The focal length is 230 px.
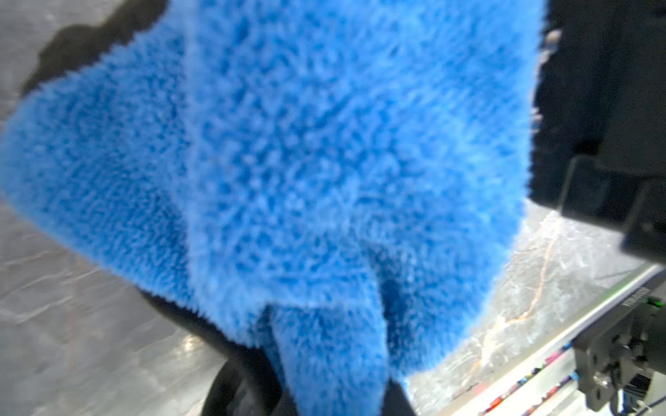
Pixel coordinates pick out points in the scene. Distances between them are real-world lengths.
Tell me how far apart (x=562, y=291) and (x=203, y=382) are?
0.270m

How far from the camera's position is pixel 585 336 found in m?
0.210

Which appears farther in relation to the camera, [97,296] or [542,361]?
[542,361]

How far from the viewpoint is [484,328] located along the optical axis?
0.168 metres

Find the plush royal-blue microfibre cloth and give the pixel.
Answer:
[324, 162]

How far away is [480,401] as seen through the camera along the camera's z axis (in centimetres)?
17.2

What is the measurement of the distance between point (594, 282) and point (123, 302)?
0.347 m

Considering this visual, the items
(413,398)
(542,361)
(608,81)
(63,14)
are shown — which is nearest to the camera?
(608,81)

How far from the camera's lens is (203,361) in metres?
0.105

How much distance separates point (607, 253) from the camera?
0.216m

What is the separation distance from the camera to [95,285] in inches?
3.58

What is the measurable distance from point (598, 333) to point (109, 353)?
1.165ft

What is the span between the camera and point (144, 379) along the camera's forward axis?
98mm

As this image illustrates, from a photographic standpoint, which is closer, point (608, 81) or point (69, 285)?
point (608, 81)

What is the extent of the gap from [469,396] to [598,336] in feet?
0.488

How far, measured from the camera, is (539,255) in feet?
0.595

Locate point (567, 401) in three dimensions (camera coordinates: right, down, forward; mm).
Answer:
(216, 169, 213)

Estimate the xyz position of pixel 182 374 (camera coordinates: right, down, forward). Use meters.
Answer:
(-0.067, 0.071, 0.103)
